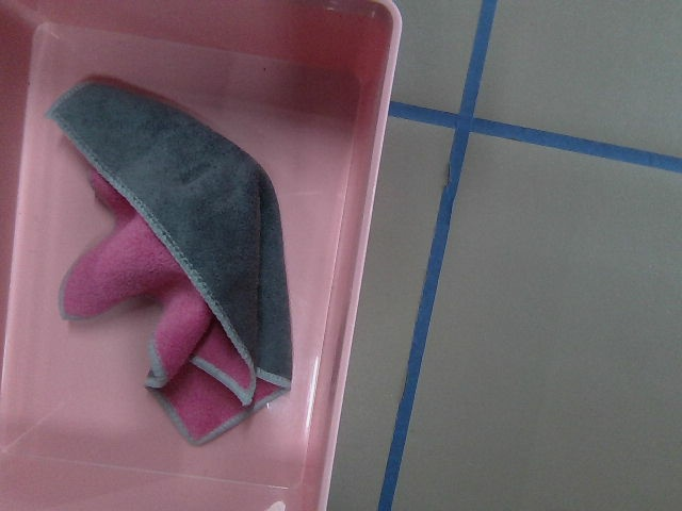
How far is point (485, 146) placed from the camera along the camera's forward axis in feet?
1.142

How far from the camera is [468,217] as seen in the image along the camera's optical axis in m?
0.352

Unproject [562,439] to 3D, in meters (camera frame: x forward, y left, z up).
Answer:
(0.371, -0.165, -0.140)

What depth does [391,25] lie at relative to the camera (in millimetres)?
241

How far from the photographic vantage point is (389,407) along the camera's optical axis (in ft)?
1.193

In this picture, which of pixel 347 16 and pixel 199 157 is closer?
pixel 347 16

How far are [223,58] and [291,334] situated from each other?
197 millimetres

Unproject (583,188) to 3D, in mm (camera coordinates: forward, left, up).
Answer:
(353, -173, 47)

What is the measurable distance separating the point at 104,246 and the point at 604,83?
356 millimetres

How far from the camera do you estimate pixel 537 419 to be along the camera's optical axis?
1.209 ft

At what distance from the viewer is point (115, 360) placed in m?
0.352

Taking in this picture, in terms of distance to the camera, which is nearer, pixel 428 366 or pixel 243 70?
pixel 243 70

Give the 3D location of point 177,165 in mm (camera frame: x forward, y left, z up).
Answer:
(314, 105, 56)

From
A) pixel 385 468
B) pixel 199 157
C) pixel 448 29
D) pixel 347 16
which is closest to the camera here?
pixel 347 16

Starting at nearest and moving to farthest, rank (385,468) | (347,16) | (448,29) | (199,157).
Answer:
1. (347,16)
2. (199,157)
3. (448,29)
4. (385,468)

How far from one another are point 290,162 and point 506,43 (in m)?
0.172

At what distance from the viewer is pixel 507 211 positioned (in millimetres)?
353

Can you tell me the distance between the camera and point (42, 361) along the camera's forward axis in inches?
13.74

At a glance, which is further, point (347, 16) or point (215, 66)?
point (215, 66)

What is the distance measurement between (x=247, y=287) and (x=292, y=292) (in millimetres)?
50

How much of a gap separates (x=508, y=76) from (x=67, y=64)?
0.302 metres

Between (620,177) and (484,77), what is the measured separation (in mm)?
122

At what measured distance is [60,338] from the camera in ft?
1.142
